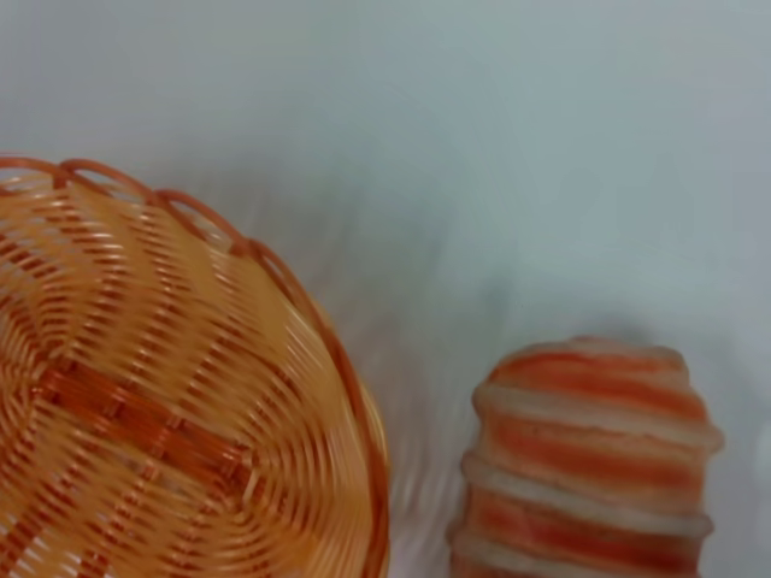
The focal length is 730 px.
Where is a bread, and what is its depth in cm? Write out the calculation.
Pixel: (590, 471)
Endpoints: (464, 458), (708, 458)
Size in the image = 708 - 464 = 244 px
Physical size ≈ 6.0 cm
Distance = focal length × physical size / size in the image = 730 × 6.0 / 244 = 18.0 cm
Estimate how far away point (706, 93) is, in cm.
21.6
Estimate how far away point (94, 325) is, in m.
0.235
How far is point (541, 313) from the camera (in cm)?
21.7
